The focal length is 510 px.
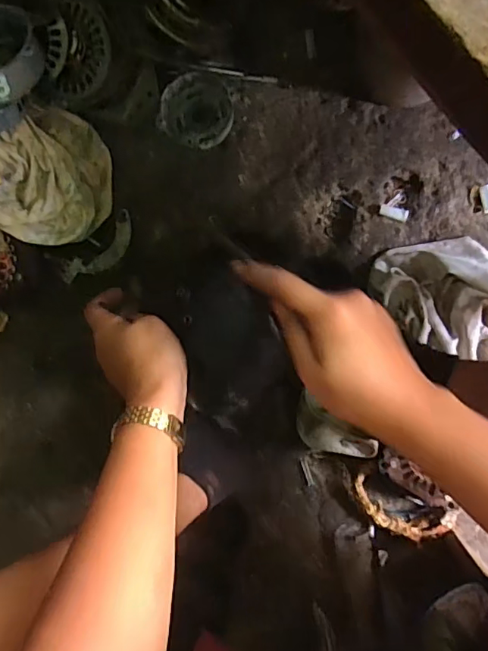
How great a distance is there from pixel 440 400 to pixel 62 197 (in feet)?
1.515

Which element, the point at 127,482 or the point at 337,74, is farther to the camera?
the point at 337,74

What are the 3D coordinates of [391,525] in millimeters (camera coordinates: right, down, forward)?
(177, 240, 605)

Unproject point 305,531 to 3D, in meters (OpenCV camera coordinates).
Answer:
(0.077, 0.260, 0.635)

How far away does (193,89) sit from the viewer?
618mm

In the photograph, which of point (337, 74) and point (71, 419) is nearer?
point (337, 74)

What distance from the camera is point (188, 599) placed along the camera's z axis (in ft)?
1.926

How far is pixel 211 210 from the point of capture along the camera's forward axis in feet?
2.061

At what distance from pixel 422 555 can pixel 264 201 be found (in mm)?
466

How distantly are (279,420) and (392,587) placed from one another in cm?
24.4

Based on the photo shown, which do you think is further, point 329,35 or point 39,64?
point 329,35

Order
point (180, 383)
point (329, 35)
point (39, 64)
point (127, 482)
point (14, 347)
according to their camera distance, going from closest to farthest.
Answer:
1. point (127, 482)
2. point (180, 383)
3. point (39, 64)
4. point (329, 35)
5. point (14, 347)

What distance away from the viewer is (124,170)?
0.623 m

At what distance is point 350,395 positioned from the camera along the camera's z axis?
0.318 meters

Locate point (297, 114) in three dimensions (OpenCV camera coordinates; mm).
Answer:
(64, -251, 608)

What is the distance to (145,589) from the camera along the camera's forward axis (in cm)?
28.6

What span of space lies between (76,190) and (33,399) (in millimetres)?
277

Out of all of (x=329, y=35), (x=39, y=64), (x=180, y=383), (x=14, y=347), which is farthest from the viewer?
(x=14, y=347)

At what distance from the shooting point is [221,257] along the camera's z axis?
63.3 cm

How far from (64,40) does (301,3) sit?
26.4 centimetres

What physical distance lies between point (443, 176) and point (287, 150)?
0.607ft

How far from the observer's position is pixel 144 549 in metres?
0.300

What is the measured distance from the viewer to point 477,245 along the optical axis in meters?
0.584
